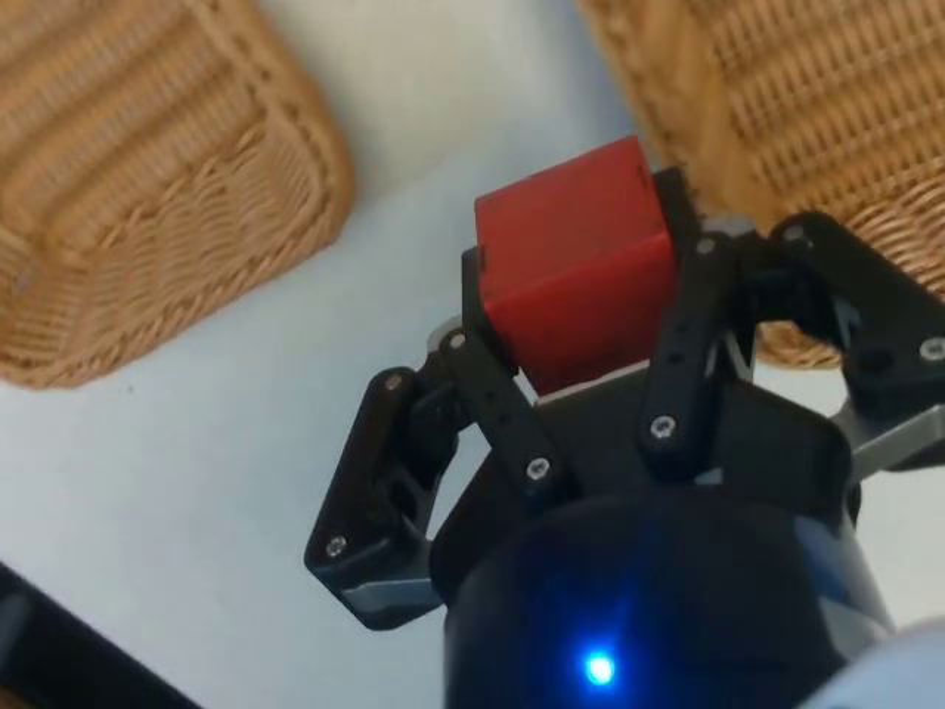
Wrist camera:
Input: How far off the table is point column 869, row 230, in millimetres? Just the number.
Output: 20
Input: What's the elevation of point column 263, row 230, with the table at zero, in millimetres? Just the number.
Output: 55
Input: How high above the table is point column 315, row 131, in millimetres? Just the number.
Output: 66
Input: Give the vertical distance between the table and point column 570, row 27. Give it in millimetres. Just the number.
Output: 0
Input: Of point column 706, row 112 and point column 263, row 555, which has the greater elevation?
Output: point column 706, row 112
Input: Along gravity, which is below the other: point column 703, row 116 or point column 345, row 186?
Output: point column 703, row 116
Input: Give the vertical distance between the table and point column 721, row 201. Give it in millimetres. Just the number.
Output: 53
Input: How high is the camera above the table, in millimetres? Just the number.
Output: 343
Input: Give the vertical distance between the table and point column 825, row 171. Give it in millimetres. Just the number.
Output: 15
